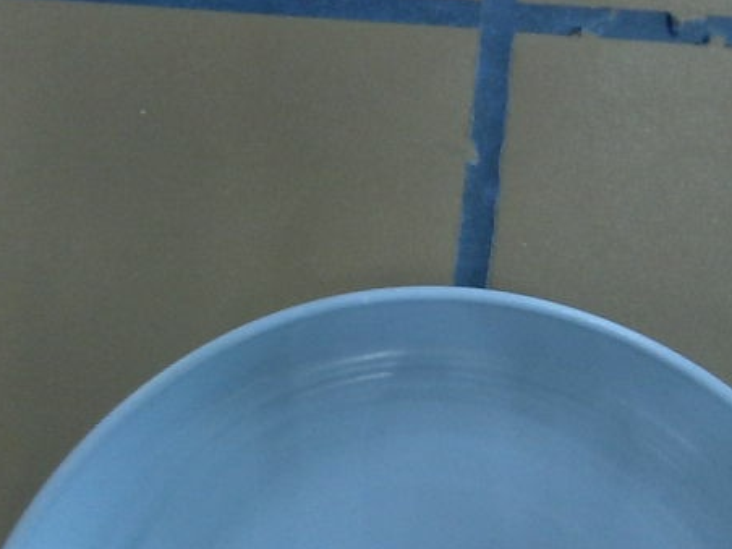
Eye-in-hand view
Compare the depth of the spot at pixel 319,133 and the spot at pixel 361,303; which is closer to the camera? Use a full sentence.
Between the spot at pixel 319,133 and the spot at pixel 361,303, the lens is nearest to the spot at pixel 361,303.

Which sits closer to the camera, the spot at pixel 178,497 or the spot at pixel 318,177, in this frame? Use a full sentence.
In the depth comparison of the spot at pixel 178,497 and the spot at pixel 318,177, the closer one is the spot at pixel 178,497.

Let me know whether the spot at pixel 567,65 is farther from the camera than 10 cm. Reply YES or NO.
YES

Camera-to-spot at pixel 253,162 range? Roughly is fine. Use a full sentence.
As far as I can tell, the spot at pixel 253,162 is 21 cm from the camera.

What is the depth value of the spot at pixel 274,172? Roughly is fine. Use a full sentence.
The camera sees the spot at pixel 274,172 at a depth of 21 cm.

